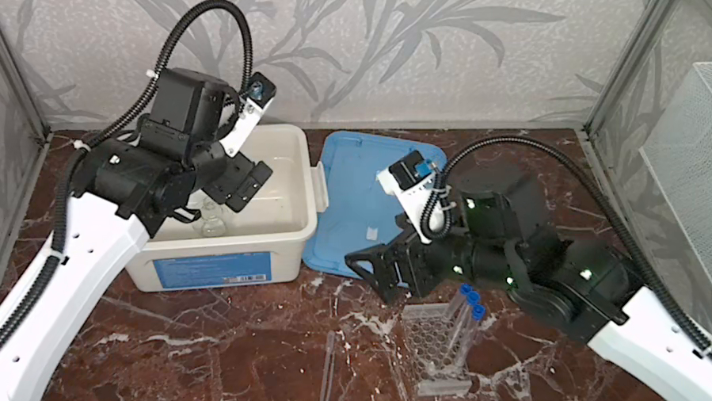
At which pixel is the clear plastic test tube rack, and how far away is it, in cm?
(442, 361), 89.4 cm
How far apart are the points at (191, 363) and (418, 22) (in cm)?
72.7
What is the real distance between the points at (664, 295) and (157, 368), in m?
0.701
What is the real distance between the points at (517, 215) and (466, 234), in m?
0.094
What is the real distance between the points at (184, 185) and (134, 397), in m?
0.490
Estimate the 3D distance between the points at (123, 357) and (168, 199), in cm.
51.2
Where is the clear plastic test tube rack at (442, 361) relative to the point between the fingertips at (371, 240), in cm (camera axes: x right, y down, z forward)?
13.3, 20.5, 18.1
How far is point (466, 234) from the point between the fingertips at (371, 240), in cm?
14.2
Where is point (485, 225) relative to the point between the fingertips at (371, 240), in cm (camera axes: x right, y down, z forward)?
8.1, -3.3, -17.7
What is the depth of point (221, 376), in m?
0.900
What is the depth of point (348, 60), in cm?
116.1
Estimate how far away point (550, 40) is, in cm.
112.5
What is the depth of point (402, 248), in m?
0.609
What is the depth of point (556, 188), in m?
1.147
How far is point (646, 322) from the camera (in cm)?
46.6
